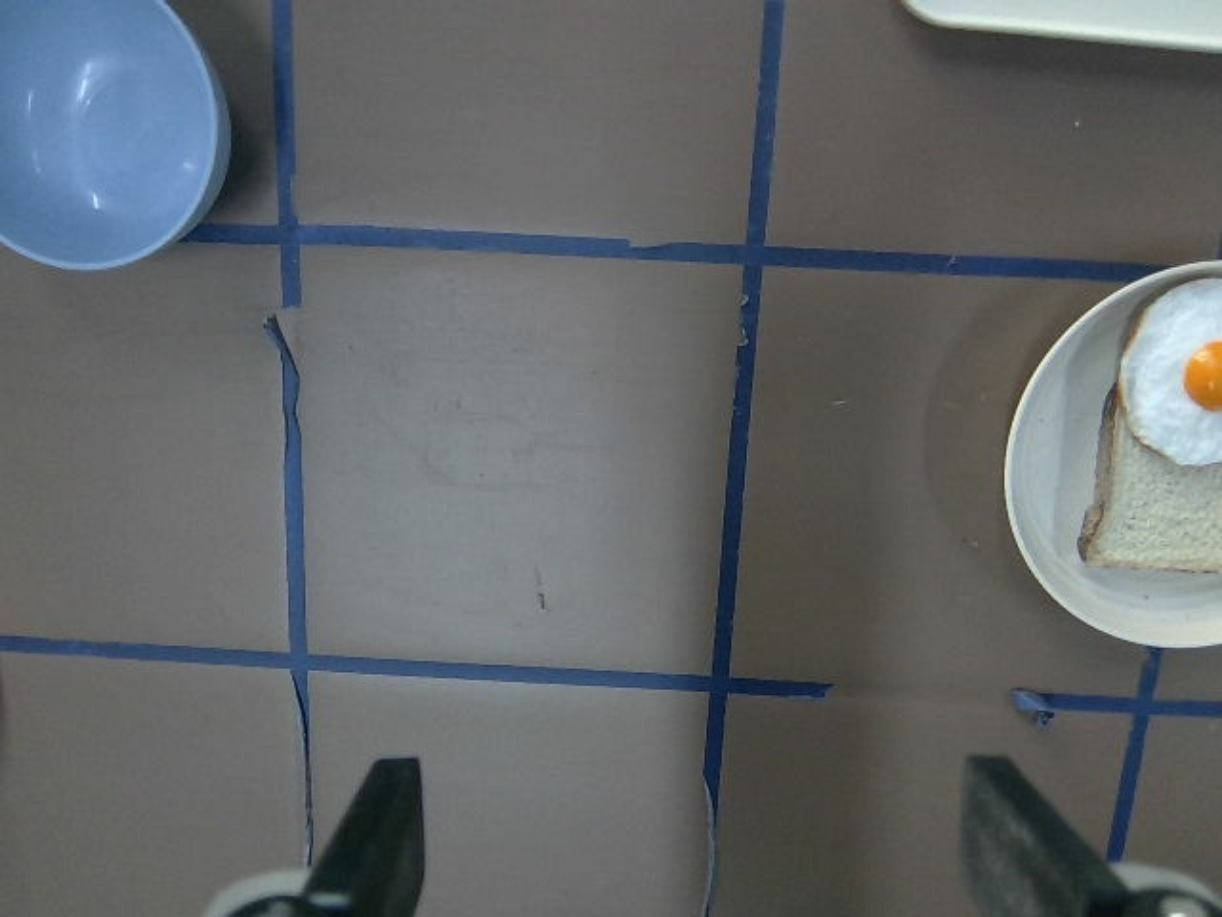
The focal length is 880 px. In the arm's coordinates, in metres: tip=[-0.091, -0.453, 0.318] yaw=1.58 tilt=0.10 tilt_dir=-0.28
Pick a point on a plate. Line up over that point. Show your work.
Plate: at (1142, 606)
Spot straight below the gripper: (655, 448)
Gap right in the picture ≈ 0.266 m
Gap up in the picture ≈ -0.087 m
Picture right, in the arm's axes = (cos(yaw), sin(yaw)) = (cos(1.58), sin(1.58)) = (-0.009, 1.000)
Picture up, in the arm's axes = (-sin(yaw), cos(yaw)) = (-1.000, -0.009)
Move = gap right × picture right + gap up × picture up = 0.266 × (-0.009, 1.000) + (-0.087) × (-1.000, -0.009) = (0.085, 0.267) m
Goal = tip + move = (-0.091, -0.453) + (0.085, 0.267) = (-0.006, -0.186) m
Length of the move = √(0.085² + 0.267²) = 0.280 m
Lined up already (within 0.02 m)? 0.280 ≥ 0.02, so no
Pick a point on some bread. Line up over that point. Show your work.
Bread: at (1156, 514)
Spot straight below the gripper: (655, 448)
Gap right in the picture ≈ 0.261 m
Gap up in the picture ≈ -0.032 m
Picture right, in the arm's axes = (cos(yaw), sin(yaw)) = (cos(1.58), sin(1.58)) = (-0.009, 1.000)
Picture up, in the arm's axes = (-sin(yaw), cos(yaw)) = (-1.000, -0.009)
Move = gap right × picture right + gap up × picture up = 0.261 × (-0.009, 1.000) + (-0.032) × (-1.000, -0.009) = (0.030, 0.261) m
Goal = tip + move = (-0.091, -0.453) + (0.030, 0.261) = (-0.061, -0.192) m
Length of the move = √(0.030² + 0.261²) = 0.263 m
Lined up already (within 0.02 m)? 0.263 ≥ 0.02, so no
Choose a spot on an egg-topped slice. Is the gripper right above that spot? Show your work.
Egg-topped slice: at (1173, 354)
Spot straight below the gripper: (655, 448)
Gap right in the picture ≈ 0.254 m
Gap up in the picture ≈ 0.053 m
Picture right, in the arm's axes = (cos(yaw), sin(yaw)) = (cos(1.58), sin(1.58)) = (-0.009, 1.000)
Picture up, in the arm's axes = (-sin(yaw), cos(yaw)) = (-1.000, -0.009)
Move = gap right × picture right + gap up × picture up = 0.254 × (-0.009, 1.000) + 0.053 × (-1.000, -0.009) = (-0.055, 0.254) m
Goal = tip + move = (-0.091, -0.453) + (-0.055, 0.254) = (-0.146, -0.199) m
Length of the move = √((-0.055)² + 0.254²) = 0.260 m
Lined up (within 0.02 m)? 0.260 ≥ 0.02, so no
